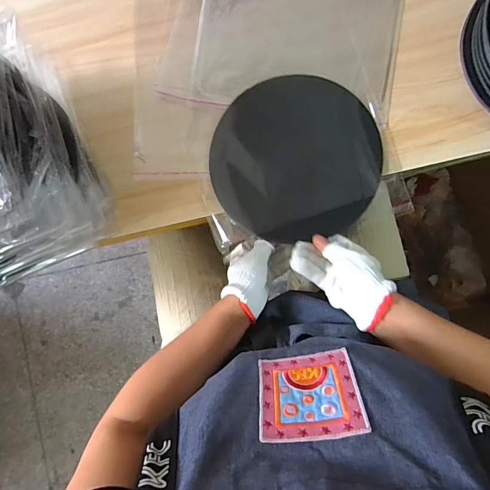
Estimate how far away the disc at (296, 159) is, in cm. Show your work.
Edges: (208, 159), (382, 159)
True span ≈ 25.4 cm
Span in the image = 382 - 208 = 174 px
Focal length ≈ 350 px
Distance = focal length · true span / span in the image = 350 · 25.4 / 174 = 51.1 cm
